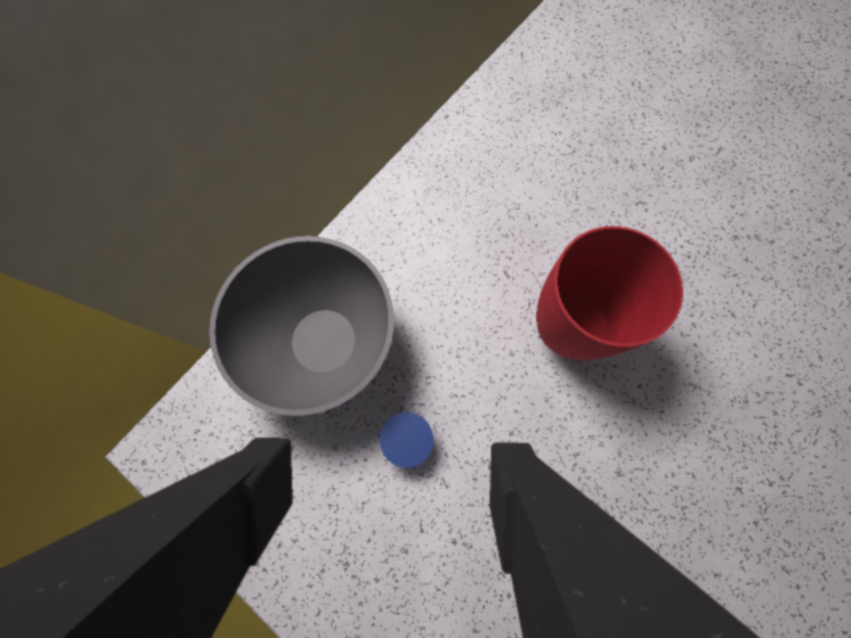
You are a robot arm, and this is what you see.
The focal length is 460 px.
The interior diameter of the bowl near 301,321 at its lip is 11.9 centimetres.
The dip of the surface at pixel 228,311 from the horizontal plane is 81 deg.
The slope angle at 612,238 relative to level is 90 deg.
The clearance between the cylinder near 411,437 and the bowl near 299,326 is 3.2 centimetres.
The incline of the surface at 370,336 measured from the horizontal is 51 deg.
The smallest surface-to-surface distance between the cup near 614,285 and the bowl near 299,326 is 10.2 centimetres.
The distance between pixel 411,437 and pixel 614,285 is 19.2 centimetres.
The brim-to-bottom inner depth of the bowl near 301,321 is 6.4 centimetres.
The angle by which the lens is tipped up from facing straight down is 15 deg.
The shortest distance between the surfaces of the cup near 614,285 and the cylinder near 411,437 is 10.7 centimetres.
